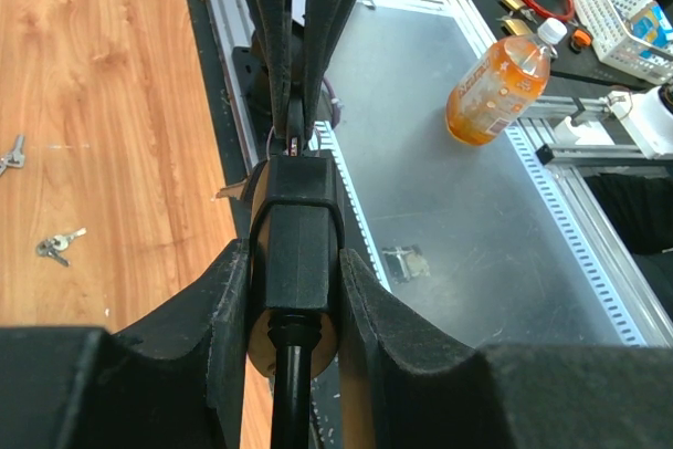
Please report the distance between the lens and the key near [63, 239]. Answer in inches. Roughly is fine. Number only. 18
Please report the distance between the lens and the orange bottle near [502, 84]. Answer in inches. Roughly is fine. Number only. 25
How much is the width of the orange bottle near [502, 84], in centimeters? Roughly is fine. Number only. 9
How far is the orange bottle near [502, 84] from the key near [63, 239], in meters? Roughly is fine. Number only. 0.57
